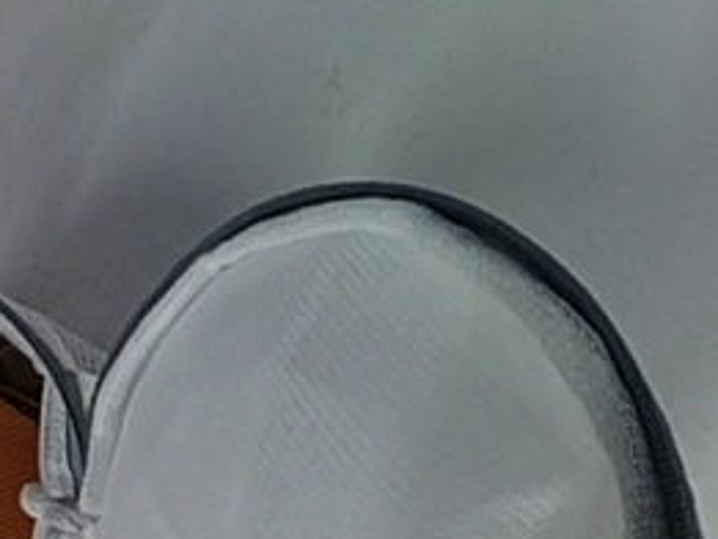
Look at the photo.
depth reading for point (573, 163): 318 millimeters
depth diff point (576, 169) - point (306, 276): 163 millimeters
depth at point (356, 141): 341 millimeters
depth to point (254, 191): 348 millimeters
camera depth of point (477, 367): 137 millimeters
d(point (477, 367), point (452, 257)): 17 millimeters
point (452, 257) depth value: 139 millimeters
